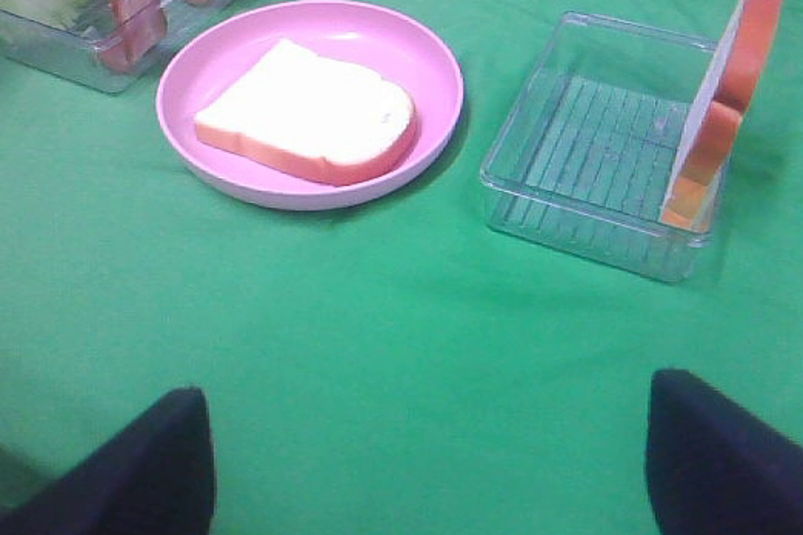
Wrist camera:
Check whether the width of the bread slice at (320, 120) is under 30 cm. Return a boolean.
true
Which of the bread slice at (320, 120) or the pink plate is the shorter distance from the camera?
the bread slice
